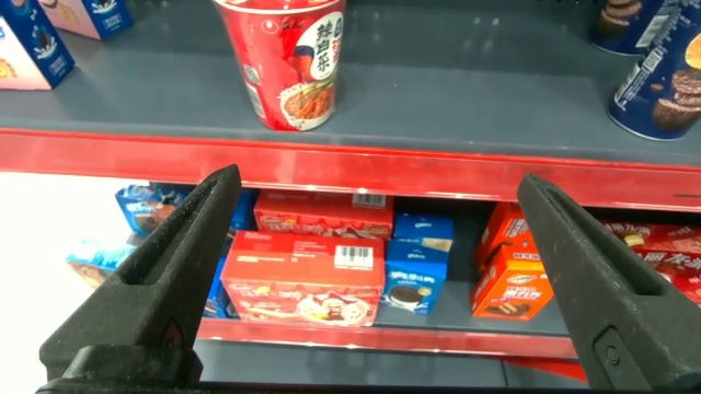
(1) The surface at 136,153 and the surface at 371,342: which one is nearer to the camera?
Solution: the surface at 136,153
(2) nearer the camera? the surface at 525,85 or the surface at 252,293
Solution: the surface at 525,85
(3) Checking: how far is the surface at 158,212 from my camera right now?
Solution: 64.6 cm
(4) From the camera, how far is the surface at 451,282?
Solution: 67.8 cm
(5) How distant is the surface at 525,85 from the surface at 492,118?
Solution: 7.2 cm
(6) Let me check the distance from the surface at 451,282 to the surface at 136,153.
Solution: 56.1 cm
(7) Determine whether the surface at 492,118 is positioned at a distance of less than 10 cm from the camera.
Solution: no
